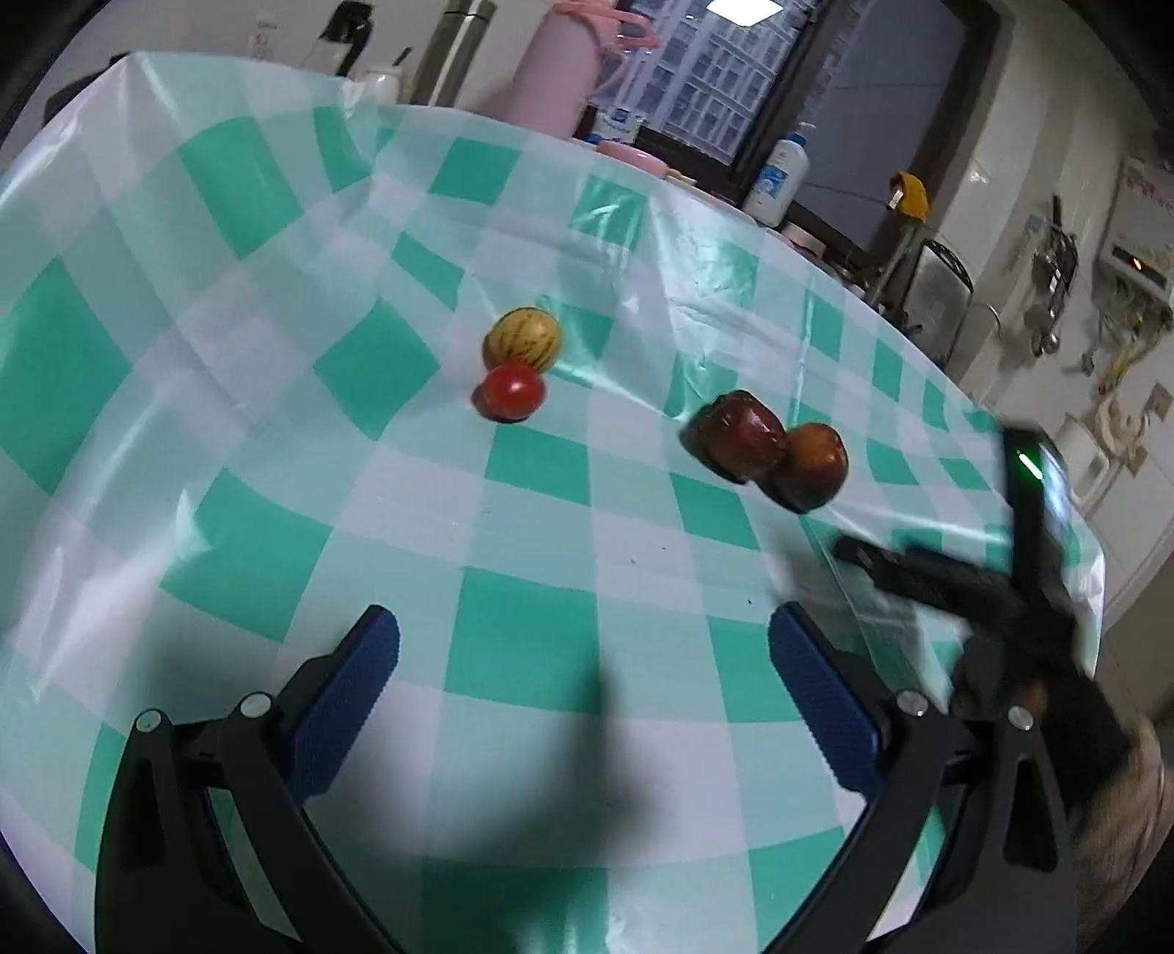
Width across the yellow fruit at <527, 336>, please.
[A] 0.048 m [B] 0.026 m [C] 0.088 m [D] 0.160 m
[A] 0.048 m
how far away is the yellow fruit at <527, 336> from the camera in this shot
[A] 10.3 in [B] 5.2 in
[A] 10.3 in
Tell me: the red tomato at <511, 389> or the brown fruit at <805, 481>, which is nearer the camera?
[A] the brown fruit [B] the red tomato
[B] the red tomato
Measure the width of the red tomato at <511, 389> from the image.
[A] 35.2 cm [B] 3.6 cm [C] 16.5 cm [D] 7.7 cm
[B] 3.6 cm
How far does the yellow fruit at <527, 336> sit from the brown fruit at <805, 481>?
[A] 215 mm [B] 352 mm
[A] 215 mm
